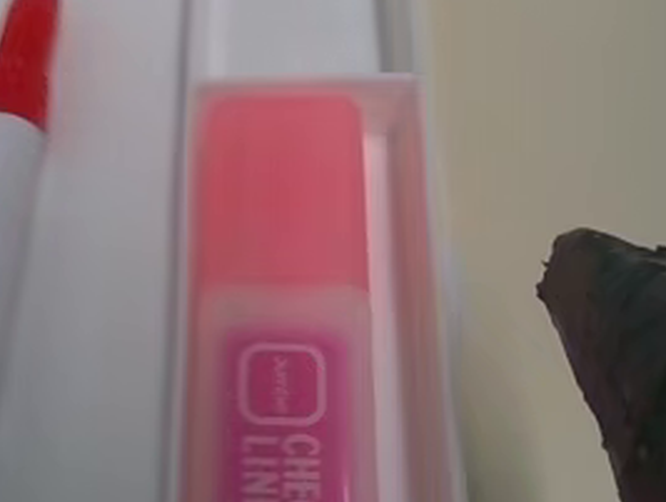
So is the point at (x=155, y=176) further from the camera than 11 cm, would you say? Return a boolean.
True
distance camera the point at (x=308, y=330)
Measure in cm.
14.2
Is the point at (x=555, y=268) nearer to the point the photo was taken from than the point at (x=250, y=345)? Return a boolean.
True
What's the as-the-crow-flies distance from the point at (x=555, y=268) to the point at (x=155, y=176)? Measure in cm.
7.9
How far into the scene is the point at (x=56, y=498), counting from the camera? Measure in cm.
14.2
How far do you reckon the point at (x=56, y=498) is from the point at (x=308, y=330)? Measure in cm.
4.4
